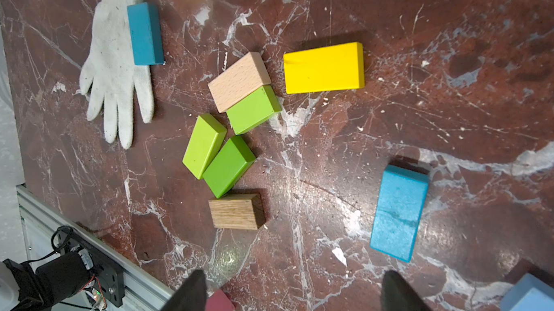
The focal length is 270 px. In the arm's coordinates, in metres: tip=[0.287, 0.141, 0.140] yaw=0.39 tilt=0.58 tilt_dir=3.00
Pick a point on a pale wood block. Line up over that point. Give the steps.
Pale wood block: at (245, 75)
Spot straight below the gripper: (381, 166)
Offset right in the image ≈ -0.117 m
Offset up in the image ≈ 0.063 m
Image right, in the arm's axes = (cos(yaw), sin(yaw)) = (cos(0.39), sin(0.39)) = (0.925, 0.380)
Image up, in the arm's axes = (-sin(yaw), cos(yaw)) = (-0.380, 0.925)
Move = offset right * image right + offset up * image up = -0.117 * (0.925, 0.380) + 0.063 * (-0.380, 0.925) = (-0.132, 0.014) m
New position = tip + move = (0.287, 0.141) + (-0.132, 0.014) = (0.155, 0.155) m
Length of the move = sqrt((-0.132)^2 + 0.014^2) = 0.133 m
Lined up already (within 0.02 m)? 0.133 >= 0.02, so no
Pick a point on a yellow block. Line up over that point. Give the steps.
Yellow block: at (324, 68)
Spot straight below the gripper: (381, 166)
Offset right in the image ≈ -0.042 m
Offset up in the image ≈ 0.069 m
Image right, in the arm's axes = (cos(yaw), sin(yaw)) = (cos(0.39), sin(0.39)) = (0.925, 0.380)
Image up, in the arm's axes = (-sin(yaw), cos(yaw)) = (-0.380, 0.925)
Move = offset right * image right + offset up * image up = -0.042 * (0.925, 0.380) + 0.069 * (-0.380, 0.925) = (-0.065, 0.048) m
New position = tip + move = (0.287, 0.141) + (-0.065, 0.048) = (0.222, 0.189) m
Length of the move = sqrt((-0.065)^2 + 0.048^2) = 0.081 m
Lined up already (within 0.02 m)? 0.081 >= 0.02, so no
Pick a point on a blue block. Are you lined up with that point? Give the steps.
Blue block: at (405, 185)
Spot straight below the gripper: (381, 166)
Offset right in the image ≈ 0.020 m
Offset up in the image ≈ -0.005 m
Image right, in the arm's axes = (cos(yaw), sin(yaw)) = (cos(0.39), sin(0.39)) = (0.925, 0.380)
Image up, in the arm's axes = (-sin(yaw), cos(yaw)) = (-0.380, 0.925)
Move = offset right * image right + offset up * image up = 0.020 * (0.925, 0.380) + (-0.005) * (-0.380, 0.925) = (0.020, 0.003) m
New position = tip + move = (0.287, 0.141) + (0.020, 0.003) = (0.307, 0.144) m
Length of the move = sqrt(0.020^2 + 0.003^2) = 0.02022 m
Lined up (within 0.02 m)? 0.02022 >= 0.02, so no
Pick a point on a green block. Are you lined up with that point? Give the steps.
Green block: at (234, 158)
Spot straight below the gripper: (381, 166)
Offset right in the image ≈ -0.132 m
Offset up in the image ≈ -0.010 m, ignoring height (the point only appears above the landing spot because of the viewpoint)
Image right, in the arm's axes = (cos(yaw), sin(yaw)) = (cos(0.39), sin(0.39)) = (0.925, 0.380)
Image up, in the arm's axes = (-sin(yaw), cos(yaw)) = (-0.380, 0.925)
Move = offset right * image right + offset up * image up = -0.132 * (0.925, 0.380) + (-0.010) * (-0.380, 0.925) = (-0.118, -0.059) m
New position = tip + move = (0.287, 0.141) + (-0.118, -0.059) = (0.169, 0.082) m
Length of the move = sqrt((-0.118)^2 + (-0.059)^2) = 0.132 m
Lined up (within 0.02 m)? 0.132 >= 0.02, so no
